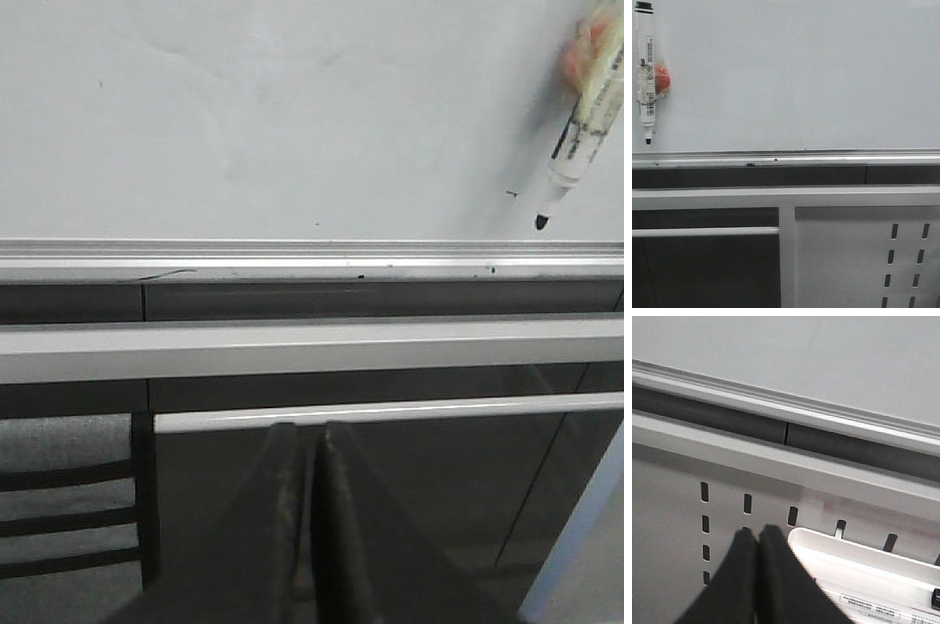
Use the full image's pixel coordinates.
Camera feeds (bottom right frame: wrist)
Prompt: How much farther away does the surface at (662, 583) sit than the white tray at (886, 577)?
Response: Looks like 12 cm.

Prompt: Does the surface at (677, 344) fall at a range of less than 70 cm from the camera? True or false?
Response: True

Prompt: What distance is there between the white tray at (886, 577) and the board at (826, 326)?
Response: That's roughly 21 cm.

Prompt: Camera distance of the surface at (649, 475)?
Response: The surface at (649, 475) sits about 37 cm away.

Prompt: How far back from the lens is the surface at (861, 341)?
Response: 24 cm or so.

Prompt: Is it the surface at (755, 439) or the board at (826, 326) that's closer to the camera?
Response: Should be the board at (826, 326).

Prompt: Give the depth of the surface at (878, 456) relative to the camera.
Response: Around 29 cm.

